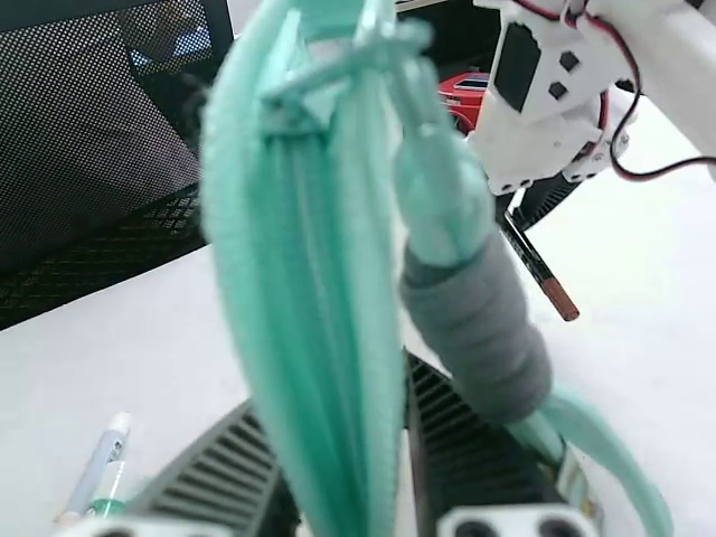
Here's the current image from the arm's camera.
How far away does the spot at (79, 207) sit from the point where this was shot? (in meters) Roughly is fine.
0.67 meters
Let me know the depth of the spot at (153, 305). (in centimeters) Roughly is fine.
39 centimeters
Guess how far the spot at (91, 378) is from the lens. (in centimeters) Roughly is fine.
33 centimeters
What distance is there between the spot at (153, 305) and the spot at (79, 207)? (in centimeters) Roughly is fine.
37 centimeters
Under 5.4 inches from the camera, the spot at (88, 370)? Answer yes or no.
No
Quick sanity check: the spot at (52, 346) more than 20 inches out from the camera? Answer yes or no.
No
